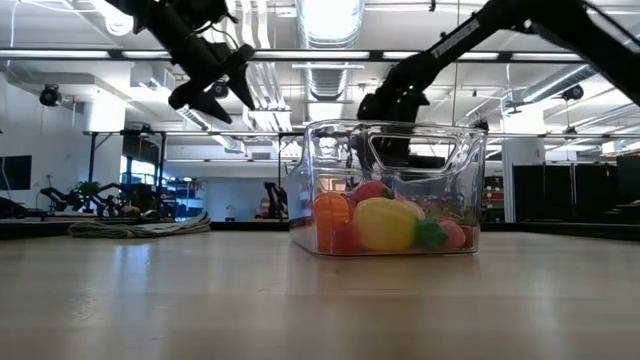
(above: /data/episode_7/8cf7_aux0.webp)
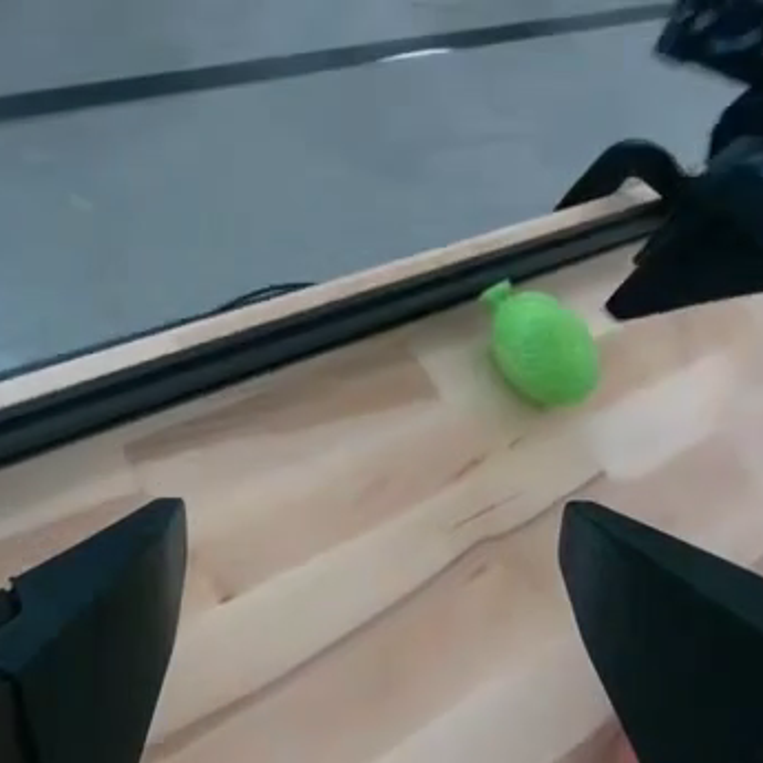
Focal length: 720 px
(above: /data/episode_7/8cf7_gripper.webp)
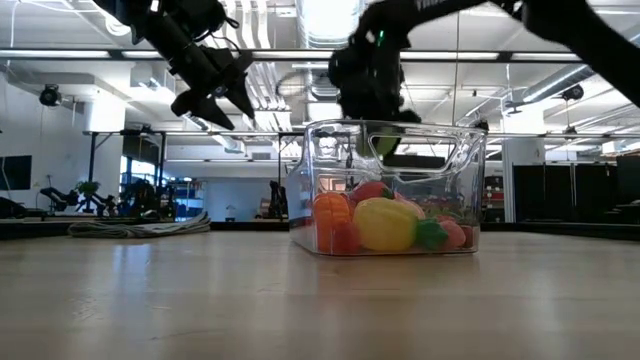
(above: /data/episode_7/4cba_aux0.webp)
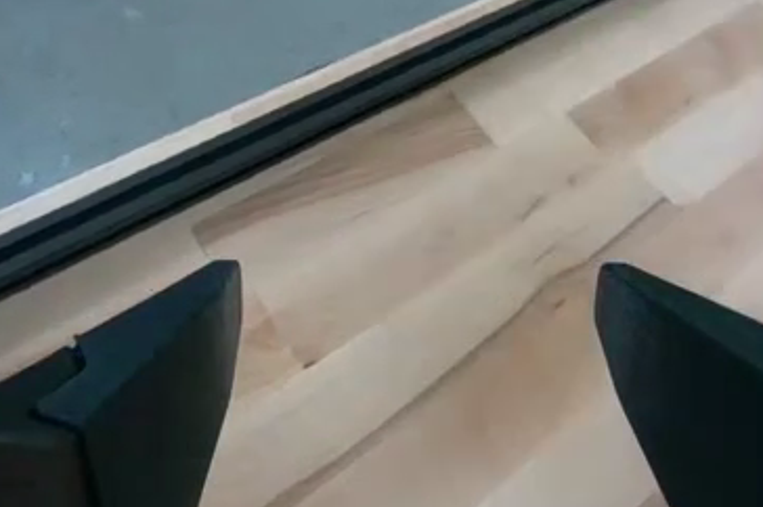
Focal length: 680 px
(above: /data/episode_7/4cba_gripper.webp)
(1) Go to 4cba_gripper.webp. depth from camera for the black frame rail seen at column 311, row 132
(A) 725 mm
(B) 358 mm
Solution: B
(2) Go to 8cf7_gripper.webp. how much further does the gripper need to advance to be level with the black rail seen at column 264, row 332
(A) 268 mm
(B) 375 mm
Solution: A
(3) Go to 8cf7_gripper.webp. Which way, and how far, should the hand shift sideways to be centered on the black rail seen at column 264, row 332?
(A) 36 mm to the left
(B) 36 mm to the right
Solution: A
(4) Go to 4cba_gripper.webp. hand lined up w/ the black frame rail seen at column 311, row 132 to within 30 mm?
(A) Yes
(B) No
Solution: B
